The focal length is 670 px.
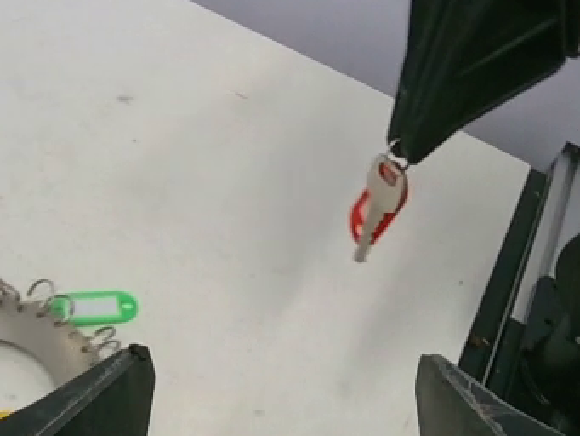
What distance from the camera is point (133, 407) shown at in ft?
0.435

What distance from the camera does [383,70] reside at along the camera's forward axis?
2.253 ft

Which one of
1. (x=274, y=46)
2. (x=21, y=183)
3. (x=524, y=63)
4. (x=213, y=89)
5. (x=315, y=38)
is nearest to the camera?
(x=524, y=63)

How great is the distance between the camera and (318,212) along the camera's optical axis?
499 millimetres

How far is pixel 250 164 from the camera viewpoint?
20.48 inches

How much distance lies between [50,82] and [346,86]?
0.857 ft

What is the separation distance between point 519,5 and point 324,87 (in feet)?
1.202

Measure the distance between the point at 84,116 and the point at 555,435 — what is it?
0.476m

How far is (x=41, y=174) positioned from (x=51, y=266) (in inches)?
3.26

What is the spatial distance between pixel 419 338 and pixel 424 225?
113 mm

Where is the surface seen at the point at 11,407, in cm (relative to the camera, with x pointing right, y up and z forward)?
(-14.2, -9.6, 33.2)

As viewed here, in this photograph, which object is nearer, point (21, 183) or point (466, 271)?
point (21, 183)

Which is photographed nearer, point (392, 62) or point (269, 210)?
point (269, 210)

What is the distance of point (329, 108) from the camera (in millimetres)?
604

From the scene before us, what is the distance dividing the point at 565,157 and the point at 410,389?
13.77 inches

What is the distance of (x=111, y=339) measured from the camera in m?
0.374

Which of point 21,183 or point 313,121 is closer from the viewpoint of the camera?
point 21,183

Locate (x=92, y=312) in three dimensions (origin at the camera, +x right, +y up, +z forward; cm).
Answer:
(-11.3, -5.4, 38.3)

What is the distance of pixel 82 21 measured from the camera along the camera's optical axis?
0.608 m

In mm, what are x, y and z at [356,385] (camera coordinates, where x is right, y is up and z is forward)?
(40, -100, 394)

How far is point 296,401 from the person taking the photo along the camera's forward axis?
1.233ft

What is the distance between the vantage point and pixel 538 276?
20.01 inches

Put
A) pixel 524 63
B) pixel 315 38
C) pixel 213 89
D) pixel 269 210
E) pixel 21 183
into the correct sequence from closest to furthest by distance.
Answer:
pixel 524 63
pixel 21 183
pixel 269 210
pixel 213 89
pixel 315 38
